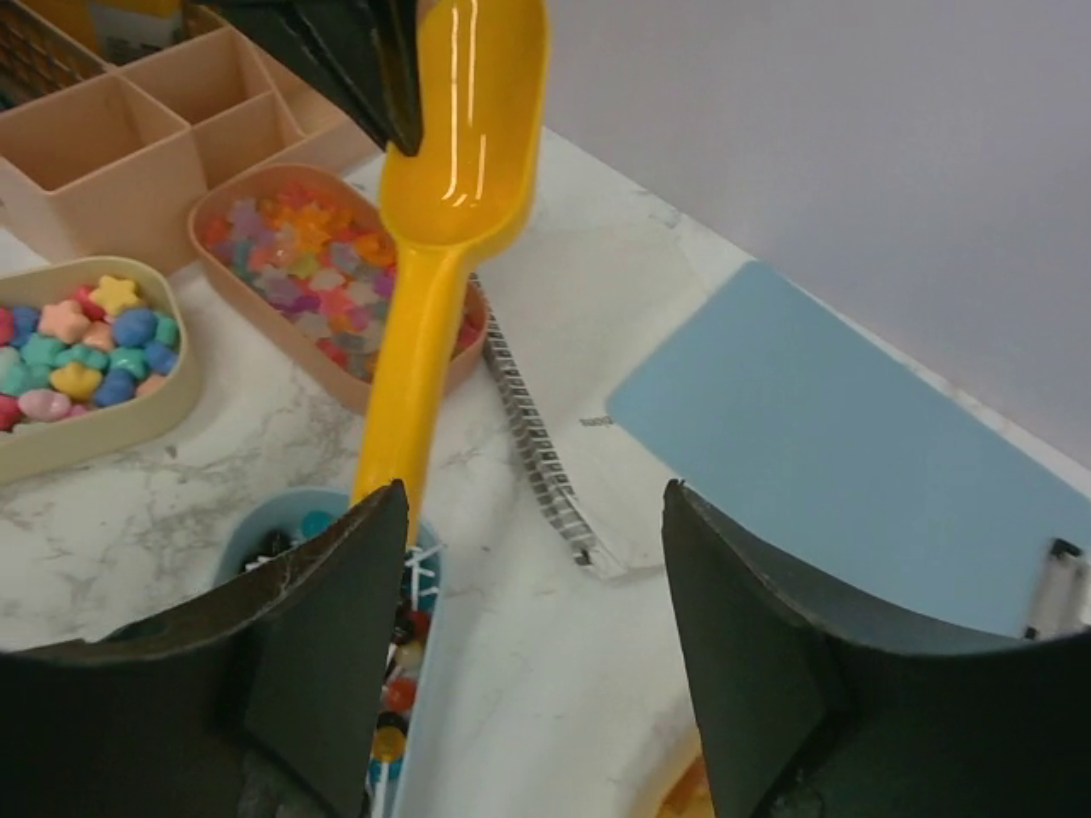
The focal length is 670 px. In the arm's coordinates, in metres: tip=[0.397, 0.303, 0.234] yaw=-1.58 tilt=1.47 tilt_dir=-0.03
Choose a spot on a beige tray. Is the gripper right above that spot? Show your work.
Beige tray: at (46, 447)
Going straight down, the gripper lands at: (446, 699)
Error right in the image ~ -0.203 m
Error up in the image ~ 0.099 m
Image right, in the arm's axes = (cos(yaw), sin(yaw)) = (cos(-1.58), sin(-1.58)) = (-0.009, -1.000)
Image up, in the arm's axes = (-sin(yaw), cos(yaw)) = (1.000, -0.009)
Move = error right * image right + error up * image up = -0.203 * (-0.009, -1.000) + 0.099 * (1.000, -0.009) = (0.101, 0.202) m
New position = tip + move = (0.397, 0.303) + (0.101, 0.202) = (0.498, 0.505) m
Length of the move = sqrt(0.101**2 + 0.202**2) = 0.226 m
Lined up (within 0.02 m)? 0.226 >= 0.02, so no
